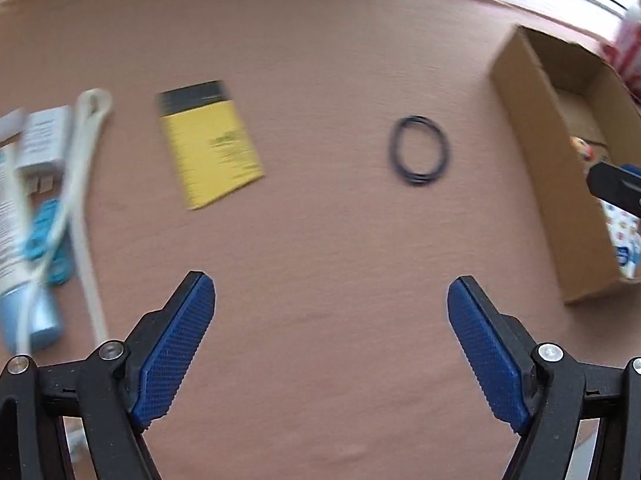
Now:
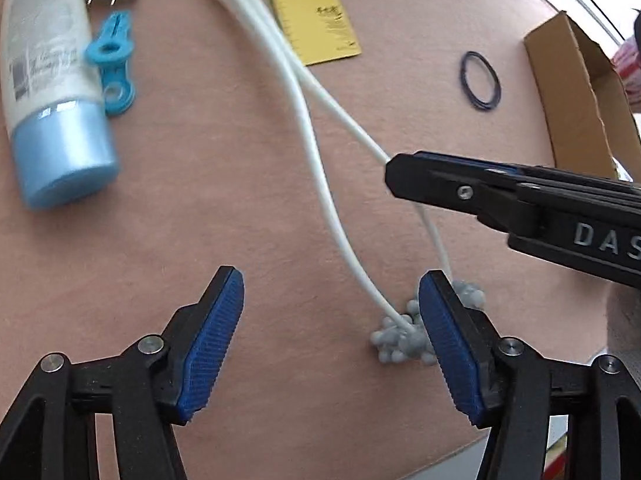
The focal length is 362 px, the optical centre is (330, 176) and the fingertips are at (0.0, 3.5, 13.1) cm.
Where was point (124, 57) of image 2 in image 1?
[51, 241]
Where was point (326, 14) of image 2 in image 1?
[222, 143]
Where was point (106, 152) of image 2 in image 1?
[48, 318]
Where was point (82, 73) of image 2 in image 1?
[26, 262]
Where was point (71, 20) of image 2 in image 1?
[13, 219]
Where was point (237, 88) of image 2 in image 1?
[141, 245]
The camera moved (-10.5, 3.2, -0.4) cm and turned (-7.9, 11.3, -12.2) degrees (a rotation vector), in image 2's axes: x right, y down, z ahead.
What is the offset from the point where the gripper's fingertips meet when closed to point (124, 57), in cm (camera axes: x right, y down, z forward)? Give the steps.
Same point in image 1: (51, 241)
Lens distortion: too large to triangulate
Depth ≈ 13.2 cm
Right of the camera ≈ -8.9 cm
Down from the camera ≈ -5.2 cm
Offset = (right, down, depth) − fingertips = (-8.9, -5.2, 13.2) − (0.0, 3.5, 13.1) = (-8.9, -8.7, 0.1) cm
Is that point where the fingertips would close? no
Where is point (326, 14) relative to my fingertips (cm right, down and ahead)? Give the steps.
Same point in image 1: (222, 143)
Lens distortion: small
Without the rotation = (222, 143) rotated by (7.9, -11.3, 12.2) degrees = (151, 54)
Parallax in x = 151 − 326 = -175 px
Pixels from centre = 151 − 330 = -179 px
Depth = (focal length × move right − pixels from centre × move ahead) ÷ parallax = (362 × (-10.5) − (-179) × (-0.4)) ÷ (-175) = (-3801 − 71.6) ÷ (-175) = -3872.6 ÷ (-175) = 22.1 cm
Right of the camera ≈ -0.2 cm
Down from the camera ≈ -10.7 cm
Offset = (right, down, depth) − fingertips = (-0.2, -10.7, 22.1) − (0.0, 3.5, 13.1) = (-0.2, -14.2, 9.0) cm
Is that point where the fingertips would close? no
